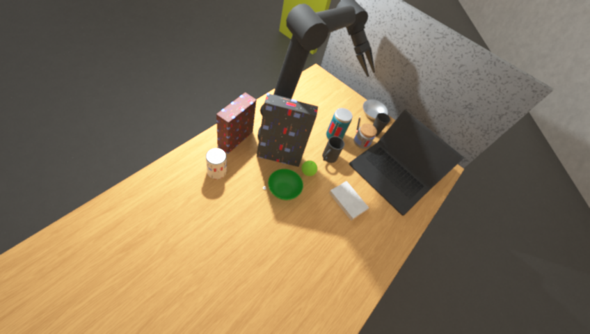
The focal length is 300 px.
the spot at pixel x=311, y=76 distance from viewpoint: 5.4 feet
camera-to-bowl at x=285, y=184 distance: 4.1 feet
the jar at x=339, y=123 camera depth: 4.3 feet
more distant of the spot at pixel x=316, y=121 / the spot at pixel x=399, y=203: the spot at pixel x=316, y=121
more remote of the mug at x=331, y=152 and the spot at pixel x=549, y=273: the spot at pixel x=549, y=273
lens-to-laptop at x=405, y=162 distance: 4.6 feet
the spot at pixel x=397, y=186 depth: 4.4 feet
